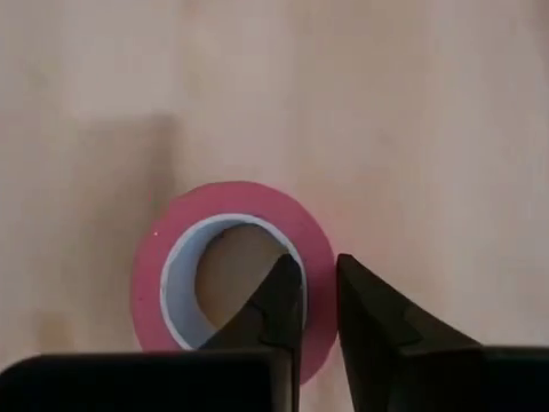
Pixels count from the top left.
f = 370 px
Input: Along the viewing direction, how far away is pixel (237, 228)?
A) 13.4 inches
B) 5.0 inches
C) 8.2 inches
D) 22.0 inches
Output: B
Input: Distance of pixel (220, 256) from the lens?
A) 9.7 inches
B) 5.0 inches
C) 18.9 inches
D) 36.7 inches
Output: B
Input: closer one? pixel (476, 201) / pixel (7, 110)
A) pixel (476, 201)
B) pixel (7, 110)
Output: A
Input: Find the depth of pixel (267, 110).
A) 1.1 inches
B) 2.4 inches
C) 5.1 inches
D) 0.5 inches
Output: C
Input: camera to pixel (203, 231) distance pls
A) 8.9 inches
B) 4.3 inches
Output: B
Input: How far does the camera sit from pixel (387, 240)?
A) 7.1 inches
B) 4.8 inches
C) 3.2 inches
Output: B
